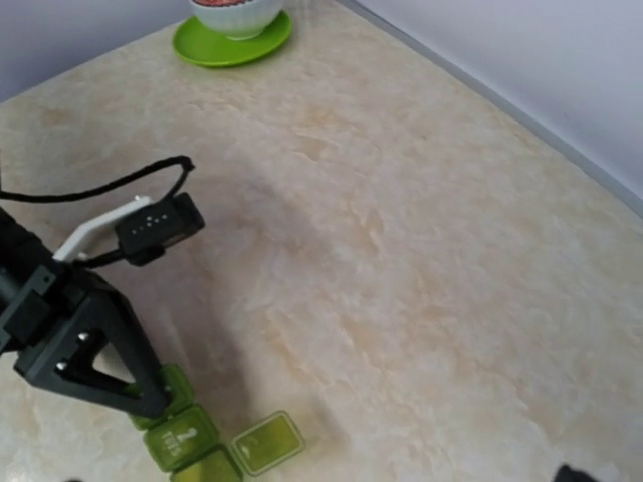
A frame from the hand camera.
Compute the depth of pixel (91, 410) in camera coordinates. 35 centimeters
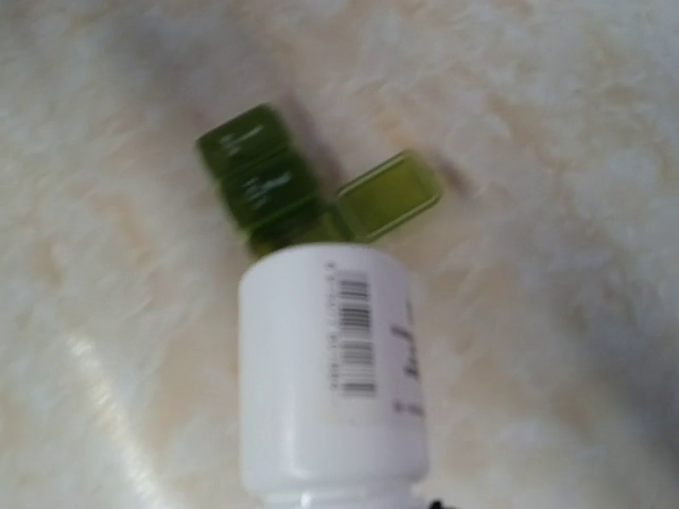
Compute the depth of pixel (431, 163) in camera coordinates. 26 centimeters
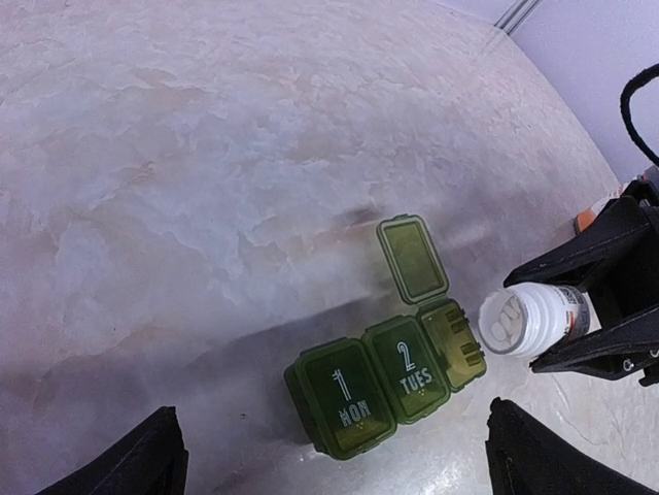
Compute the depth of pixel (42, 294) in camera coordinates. 11 centimeters
